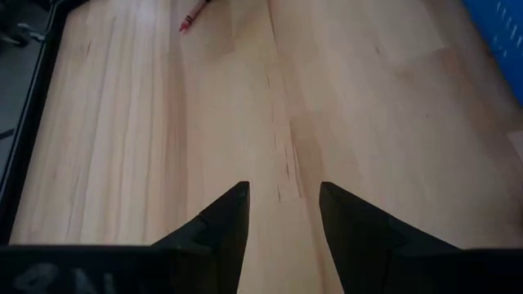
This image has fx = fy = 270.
Query: How far in the gripper's pointing direction does the blue basket located at (496, 15) lie beyond the fingertips?
A: 4.6cm
B: 8.4cm
Result: B
Query: Estimate the sideways and vertical offset of the blue basket located at (496, 15) from the gripper's line of sight.
A: left by 13.3cm and up by 7.8cm
B: left by 13.3cm and down by 7.8cm
C: right by 13.3cm and down by 7.8cm
D: right by 13.3cm and up by 7.8cm
Result: D
Query: Sideways distance, fingertips to the red crayon located at (191, 16)?
A: left by 10.5cm
B: right by 10.5cm
Result: A
